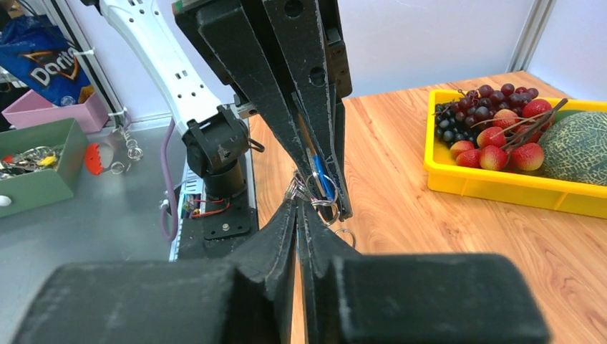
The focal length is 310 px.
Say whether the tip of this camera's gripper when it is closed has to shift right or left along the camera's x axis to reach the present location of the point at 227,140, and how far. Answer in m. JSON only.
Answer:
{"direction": "left", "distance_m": 0.095}

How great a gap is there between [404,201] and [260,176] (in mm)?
252

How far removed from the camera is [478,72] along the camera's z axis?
80.7 cm

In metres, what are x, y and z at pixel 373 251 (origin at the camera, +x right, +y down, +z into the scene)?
(0.101, 0.113, 0.424)

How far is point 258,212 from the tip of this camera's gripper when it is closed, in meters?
0.354

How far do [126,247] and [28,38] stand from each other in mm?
467

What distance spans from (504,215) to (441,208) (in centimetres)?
8.9

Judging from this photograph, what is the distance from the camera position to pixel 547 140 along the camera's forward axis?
1.450 ft

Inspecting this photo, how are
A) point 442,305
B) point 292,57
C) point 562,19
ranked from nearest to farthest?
point 442,305
point 292,57
point 562,19

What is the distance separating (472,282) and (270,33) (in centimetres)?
13.1

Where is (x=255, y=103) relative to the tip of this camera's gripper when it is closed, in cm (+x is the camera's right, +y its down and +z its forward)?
(-1.6, -5.0, 0.1)

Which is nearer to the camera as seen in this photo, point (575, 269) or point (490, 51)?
point (575, 269)

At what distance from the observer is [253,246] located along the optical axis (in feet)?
0.291

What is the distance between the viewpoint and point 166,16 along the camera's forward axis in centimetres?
59.5

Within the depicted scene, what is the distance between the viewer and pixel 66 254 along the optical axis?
0.459 metres

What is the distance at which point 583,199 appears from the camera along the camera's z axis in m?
0.414

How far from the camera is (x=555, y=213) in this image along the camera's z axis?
0.445 metres

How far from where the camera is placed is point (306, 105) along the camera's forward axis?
0.151 m

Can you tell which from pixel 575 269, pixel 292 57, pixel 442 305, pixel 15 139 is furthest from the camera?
pixel 15 139

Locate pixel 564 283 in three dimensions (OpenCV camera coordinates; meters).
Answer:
(0.321, 0.137, 0.369)

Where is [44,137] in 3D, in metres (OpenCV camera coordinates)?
(-0.541, -0.070, 0.641)

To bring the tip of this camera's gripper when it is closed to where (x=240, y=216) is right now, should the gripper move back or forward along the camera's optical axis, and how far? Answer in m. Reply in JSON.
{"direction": "forward", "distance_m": 0.330}

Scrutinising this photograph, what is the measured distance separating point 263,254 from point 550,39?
36.96 inches

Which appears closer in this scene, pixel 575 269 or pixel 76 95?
pixel 575 269

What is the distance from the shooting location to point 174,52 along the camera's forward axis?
0.410 metres

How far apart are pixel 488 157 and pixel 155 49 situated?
1.614ft

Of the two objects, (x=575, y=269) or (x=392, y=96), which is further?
(x=392, y=96)
